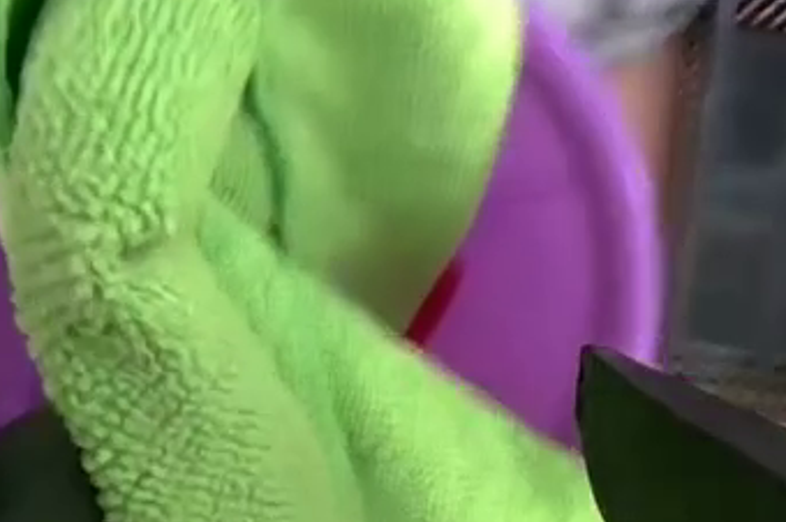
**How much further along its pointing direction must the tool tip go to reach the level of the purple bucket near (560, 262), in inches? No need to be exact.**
About 3 inches.

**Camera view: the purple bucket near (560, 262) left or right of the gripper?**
Right.

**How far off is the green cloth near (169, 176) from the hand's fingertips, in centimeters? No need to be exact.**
About 5 centimeters.

